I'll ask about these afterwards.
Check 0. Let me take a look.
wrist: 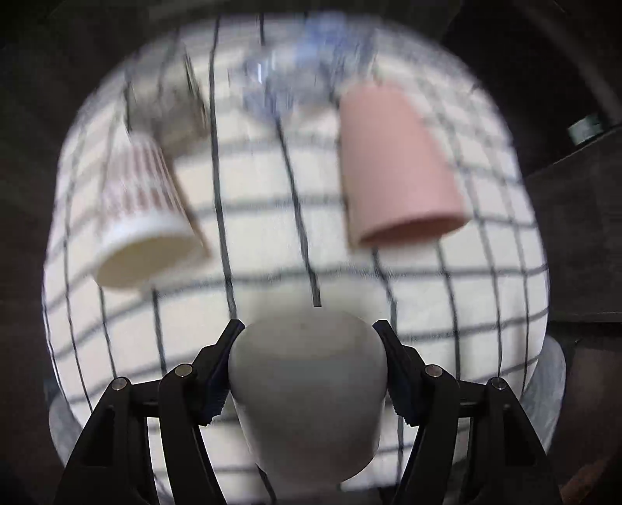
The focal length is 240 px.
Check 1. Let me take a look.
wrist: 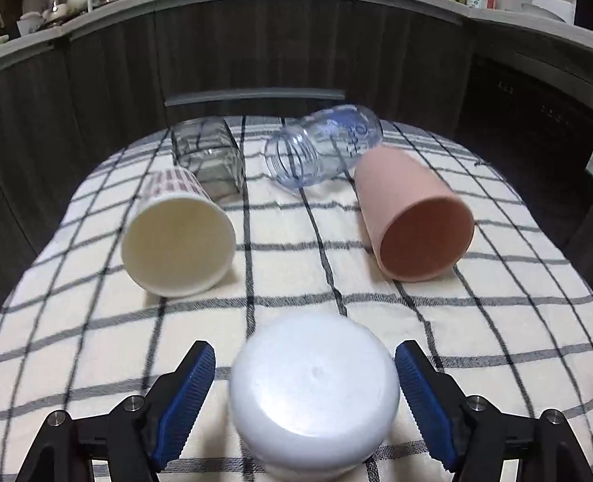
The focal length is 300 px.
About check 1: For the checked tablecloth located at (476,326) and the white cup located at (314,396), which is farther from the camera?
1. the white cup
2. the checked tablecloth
2
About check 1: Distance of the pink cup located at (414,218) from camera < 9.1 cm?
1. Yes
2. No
2
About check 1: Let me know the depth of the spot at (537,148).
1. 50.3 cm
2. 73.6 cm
1
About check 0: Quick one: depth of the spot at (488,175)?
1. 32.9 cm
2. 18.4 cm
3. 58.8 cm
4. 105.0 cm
2
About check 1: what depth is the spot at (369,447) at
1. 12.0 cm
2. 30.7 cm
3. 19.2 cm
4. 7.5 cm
4
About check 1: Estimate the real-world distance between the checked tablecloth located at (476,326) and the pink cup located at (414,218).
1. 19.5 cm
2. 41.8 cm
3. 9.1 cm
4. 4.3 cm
3
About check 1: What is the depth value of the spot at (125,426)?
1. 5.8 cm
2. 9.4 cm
1
